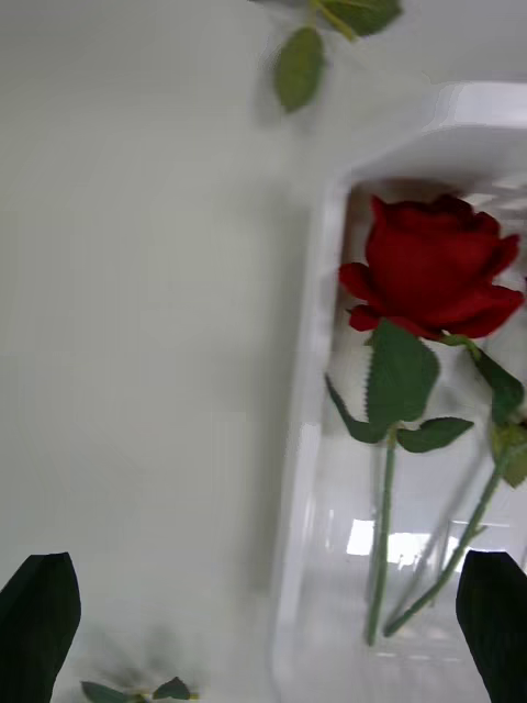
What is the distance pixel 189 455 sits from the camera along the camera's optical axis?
1.012 ft

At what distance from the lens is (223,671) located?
346 millimetres

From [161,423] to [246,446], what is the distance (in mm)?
62

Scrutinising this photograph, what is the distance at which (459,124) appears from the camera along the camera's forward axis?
0.524ft

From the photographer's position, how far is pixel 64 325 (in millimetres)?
290

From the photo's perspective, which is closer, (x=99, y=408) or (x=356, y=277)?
(x=356, y=277)

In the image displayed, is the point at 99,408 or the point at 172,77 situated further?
the point at 99,408

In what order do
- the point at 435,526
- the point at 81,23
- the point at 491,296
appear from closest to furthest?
the point at 491,296, the point at 81,23, the point at 435,526

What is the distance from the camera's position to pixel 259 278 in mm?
284

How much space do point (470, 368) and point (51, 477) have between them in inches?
11.94

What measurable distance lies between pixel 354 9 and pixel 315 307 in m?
0.172

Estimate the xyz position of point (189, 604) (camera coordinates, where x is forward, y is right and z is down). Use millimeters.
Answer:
(333, -53, 196)

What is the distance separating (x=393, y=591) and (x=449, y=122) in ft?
1.013

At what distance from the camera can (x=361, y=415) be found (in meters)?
0.297

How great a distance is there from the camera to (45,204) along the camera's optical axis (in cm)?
27.4

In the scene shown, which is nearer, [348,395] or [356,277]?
[356,277]

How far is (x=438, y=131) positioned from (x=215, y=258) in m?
0.153

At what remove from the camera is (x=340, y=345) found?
0.951 feet

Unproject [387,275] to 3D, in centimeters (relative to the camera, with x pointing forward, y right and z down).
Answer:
(23.2, 6.9, -4.2)

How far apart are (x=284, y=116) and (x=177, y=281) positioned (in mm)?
122

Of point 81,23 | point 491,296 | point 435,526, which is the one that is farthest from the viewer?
point 435,526

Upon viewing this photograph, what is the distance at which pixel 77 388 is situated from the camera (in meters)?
0.299

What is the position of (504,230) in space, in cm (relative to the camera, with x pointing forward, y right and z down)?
(26.5, 15.3, -7.6)
